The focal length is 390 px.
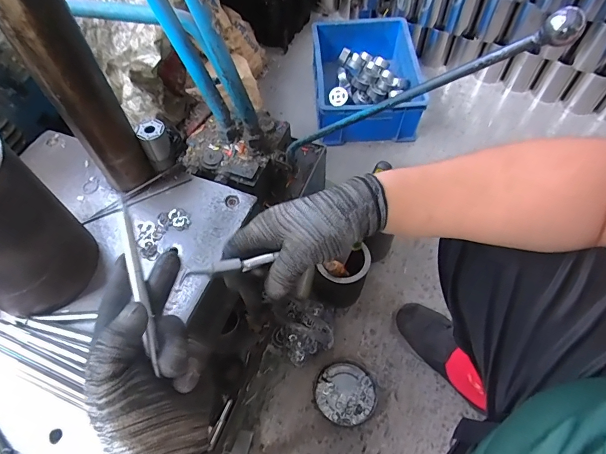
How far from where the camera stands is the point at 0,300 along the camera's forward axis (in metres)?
0.407

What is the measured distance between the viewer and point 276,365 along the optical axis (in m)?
0.832

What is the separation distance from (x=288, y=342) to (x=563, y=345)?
503mm

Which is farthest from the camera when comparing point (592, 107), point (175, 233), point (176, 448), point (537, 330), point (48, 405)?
point (592, 107)

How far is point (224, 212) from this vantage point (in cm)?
52.0

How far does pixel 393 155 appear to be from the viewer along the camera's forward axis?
3.839 ft

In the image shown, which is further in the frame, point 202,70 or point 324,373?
point 324,373

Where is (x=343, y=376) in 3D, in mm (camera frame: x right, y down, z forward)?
(83, 314, 817)

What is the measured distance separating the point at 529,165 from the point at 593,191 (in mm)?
54

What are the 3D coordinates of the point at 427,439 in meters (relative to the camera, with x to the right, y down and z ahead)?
(0.239, 0.411, 0.762)

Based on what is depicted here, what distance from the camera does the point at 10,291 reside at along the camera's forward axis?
39.4cm

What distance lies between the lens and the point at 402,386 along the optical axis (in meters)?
0.811

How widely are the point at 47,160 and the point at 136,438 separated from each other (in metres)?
0.489

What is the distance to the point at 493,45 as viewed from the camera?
121.3 cm

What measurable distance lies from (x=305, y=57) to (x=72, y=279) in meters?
1.227

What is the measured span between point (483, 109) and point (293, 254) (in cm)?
115.5

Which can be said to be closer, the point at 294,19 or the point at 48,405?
the point at 48,405

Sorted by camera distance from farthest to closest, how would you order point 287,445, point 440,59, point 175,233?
point 440,59 > point 287,445 > point 175,233

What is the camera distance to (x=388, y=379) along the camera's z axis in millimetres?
817

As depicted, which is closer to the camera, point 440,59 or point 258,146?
point 258,146

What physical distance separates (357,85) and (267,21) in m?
0.475

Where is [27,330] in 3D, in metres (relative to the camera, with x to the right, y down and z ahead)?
(-0.307, 0.115, 0.417)

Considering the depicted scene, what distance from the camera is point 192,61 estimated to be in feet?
1.867
